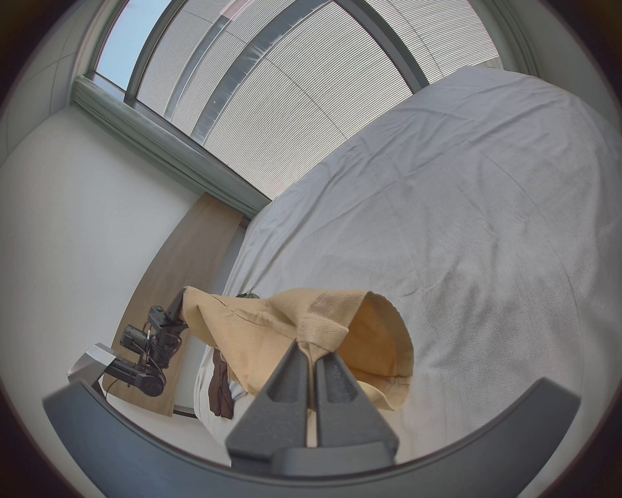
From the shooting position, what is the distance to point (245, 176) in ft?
4.146

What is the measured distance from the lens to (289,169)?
1207 millimetres

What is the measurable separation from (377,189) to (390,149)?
20.8 centimetres

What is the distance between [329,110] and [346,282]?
1.087 m

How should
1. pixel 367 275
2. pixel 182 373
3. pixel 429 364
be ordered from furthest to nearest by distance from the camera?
pixel 182 373 → pixel 367 275 → pixel 429 364

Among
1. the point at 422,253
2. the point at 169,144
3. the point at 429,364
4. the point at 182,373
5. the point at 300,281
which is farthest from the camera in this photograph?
the point at 169,144

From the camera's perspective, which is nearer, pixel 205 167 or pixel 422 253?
pixel 422 253

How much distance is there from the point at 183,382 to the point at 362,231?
3.656ft

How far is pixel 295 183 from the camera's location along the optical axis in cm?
109.6

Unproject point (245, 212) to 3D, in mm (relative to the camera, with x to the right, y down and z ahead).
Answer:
(-565, -317, 1375)

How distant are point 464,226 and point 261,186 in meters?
1.374

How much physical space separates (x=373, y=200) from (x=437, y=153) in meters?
0.226

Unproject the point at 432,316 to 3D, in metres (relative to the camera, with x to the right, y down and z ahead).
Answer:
(0.183, 0.100, 0.207)

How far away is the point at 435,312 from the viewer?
0.207m

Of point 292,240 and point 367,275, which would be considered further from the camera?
point 292,240

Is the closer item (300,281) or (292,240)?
(300,281)

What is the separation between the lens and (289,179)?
126.6cm

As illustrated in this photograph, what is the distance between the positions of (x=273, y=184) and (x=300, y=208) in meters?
0.665

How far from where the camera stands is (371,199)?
1.469ft

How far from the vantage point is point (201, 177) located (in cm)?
109.5

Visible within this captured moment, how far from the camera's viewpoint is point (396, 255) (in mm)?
308

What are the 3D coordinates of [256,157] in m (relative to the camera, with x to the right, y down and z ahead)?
(-0.412, -0.694, 1.140)

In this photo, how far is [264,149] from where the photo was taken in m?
1.101
